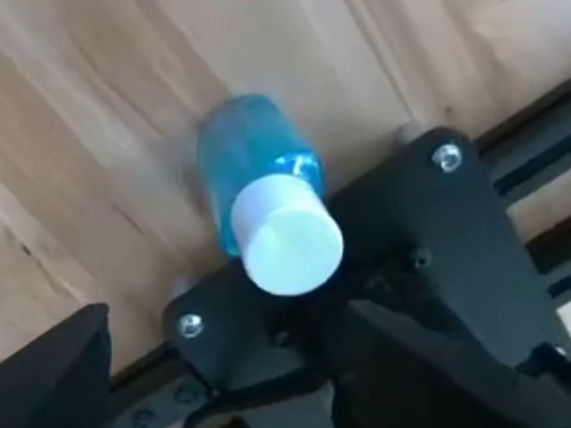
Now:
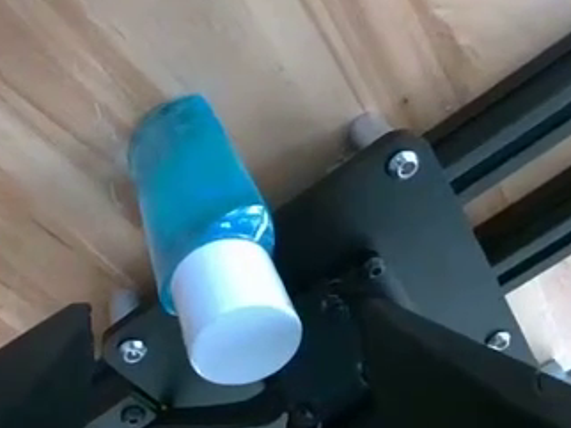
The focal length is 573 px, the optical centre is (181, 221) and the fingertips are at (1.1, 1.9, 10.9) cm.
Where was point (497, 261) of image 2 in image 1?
[546, 271]
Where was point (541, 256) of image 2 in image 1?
out of view
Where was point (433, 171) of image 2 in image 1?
[475, 165]
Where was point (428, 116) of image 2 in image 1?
[472, 125]
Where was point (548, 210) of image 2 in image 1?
out of view
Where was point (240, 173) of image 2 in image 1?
[294, 137]
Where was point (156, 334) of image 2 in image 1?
[213, 311]
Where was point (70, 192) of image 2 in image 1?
[144, 178]
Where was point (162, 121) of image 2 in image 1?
[228, 111]
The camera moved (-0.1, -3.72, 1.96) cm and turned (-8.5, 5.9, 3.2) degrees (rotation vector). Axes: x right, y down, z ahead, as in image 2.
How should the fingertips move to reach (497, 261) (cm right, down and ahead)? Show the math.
Same point in image 1: (546, 271)
Lens distortion: small
With the camera's turn undone = (546, 271) rotated by (8.5, -5.9, -3.2) degrees = (468, 168)
Disparity in y = 168 - 261 = -93 px
Pixels from centre = 168 - 221 = -53 px
Depth = (focal length * move down - pixels from centre * move ahead) / disparity = (573 * (-3.72) - (-53) * 1.96) / (-93) = (-2131.56 - (-103.88)) / (-93) = -2027.68 / (-93) = 21.8 cm
Right of the camera = (x - centre x) * depth / focal length = (497 - 181) * 21.8 / 573 = 12.0 cm
Down from the camera = (y - centre y) * depth / focal length = (261 - 221) * 21.8 / 573 = 1.5 cm
From the fingertips = (right, down, depth) - fingertips = (12.0, 1.5, 21.8) - (1.1, 1.9, 10.9) = (10.9, -0.4, 10.9) cm
If I closed now, would that point be between the fingertips? no
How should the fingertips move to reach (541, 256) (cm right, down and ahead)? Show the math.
Same point in image 1: out of view, so can't triangulate
Depth by eye: about 21.8 cm
Right of the camera: about 13.9 cm
Down from the camera: about 1.4 cm
From the fingertips = (right, down, depth) - fingertips = (13.9, 1.4, 21.8) - (1.1, 1.9, 10.9) = (12.8, -0.5, 10.9) cm
If I closed now, would that point be between the fingertips? no
